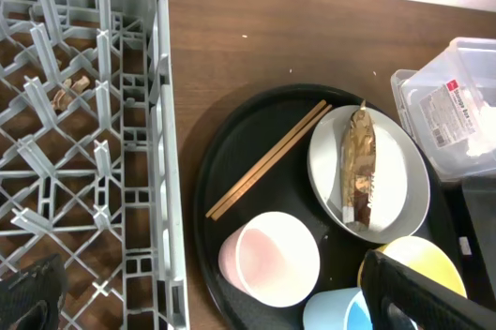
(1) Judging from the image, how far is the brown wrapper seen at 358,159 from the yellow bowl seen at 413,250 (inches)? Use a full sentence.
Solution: The estimated distance from the yellow bowl seen at 413,250 to the brown wrapper seen at 358,159 is 4.8 in.
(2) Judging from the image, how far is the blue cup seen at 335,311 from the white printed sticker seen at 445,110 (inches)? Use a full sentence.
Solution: The estimated distance from the white printed sticker seen at 445,110 to the blue cup seen at 335,311 is 12.9 in.
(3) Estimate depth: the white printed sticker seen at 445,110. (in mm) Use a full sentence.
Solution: Looking through the camera, the white printed sticker seen at 445,110 is about 419 mm away.
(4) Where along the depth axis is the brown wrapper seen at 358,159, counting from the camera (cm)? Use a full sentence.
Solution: From the viewpoint of this photo, the brown wrapper seen at 358,159 is 38.3 cm away.
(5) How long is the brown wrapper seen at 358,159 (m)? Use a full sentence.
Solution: Based on the photo, the length of the brown wrapper seen at 358,159 is estimated at 0.154 m.
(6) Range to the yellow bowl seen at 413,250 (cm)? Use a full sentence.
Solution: Seen from the camera, the yellow bowl seen at 413,250 lies at a depth of 35.5 cm.
